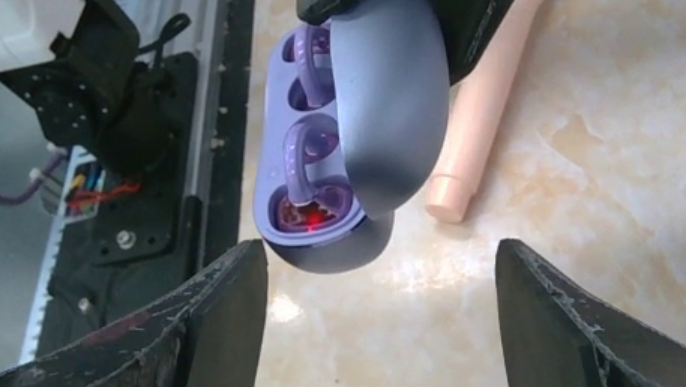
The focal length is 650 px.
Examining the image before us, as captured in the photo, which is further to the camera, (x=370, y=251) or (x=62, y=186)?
(x=62, y=186)

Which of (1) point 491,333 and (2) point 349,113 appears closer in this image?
(2) point 349,113

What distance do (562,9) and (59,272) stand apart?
0.43m

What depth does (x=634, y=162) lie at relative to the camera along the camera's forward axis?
392mm

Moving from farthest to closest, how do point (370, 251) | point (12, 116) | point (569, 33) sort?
point (12, 116) > point (569, 33) > point (370, 251)

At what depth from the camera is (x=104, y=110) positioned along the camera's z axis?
45.0cm

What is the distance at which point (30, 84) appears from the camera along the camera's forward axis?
1.411 feet

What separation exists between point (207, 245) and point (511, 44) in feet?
0.87

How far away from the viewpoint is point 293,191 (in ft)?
0.43

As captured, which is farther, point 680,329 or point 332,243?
point 680,329

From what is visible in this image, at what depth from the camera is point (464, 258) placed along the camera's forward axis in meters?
0.40

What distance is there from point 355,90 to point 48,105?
0.38 metres

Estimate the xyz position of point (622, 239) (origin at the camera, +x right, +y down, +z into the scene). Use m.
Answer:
(0.165, 0.027, 0.372)

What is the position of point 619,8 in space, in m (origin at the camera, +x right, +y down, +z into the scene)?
(0.203, -0.136, 0.454)

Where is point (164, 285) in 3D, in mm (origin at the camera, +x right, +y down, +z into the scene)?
(-125, 65, 475)

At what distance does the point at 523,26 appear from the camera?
44.6cm

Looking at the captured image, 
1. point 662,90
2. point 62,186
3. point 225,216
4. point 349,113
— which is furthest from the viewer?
point 62,186

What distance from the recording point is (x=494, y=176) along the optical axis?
42.4 cm

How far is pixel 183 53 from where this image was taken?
0.59 metres

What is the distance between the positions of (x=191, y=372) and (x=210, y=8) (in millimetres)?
576

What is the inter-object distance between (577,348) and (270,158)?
79 millimetres

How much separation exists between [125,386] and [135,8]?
0.65 meters

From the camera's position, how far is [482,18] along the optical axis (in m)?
0.14
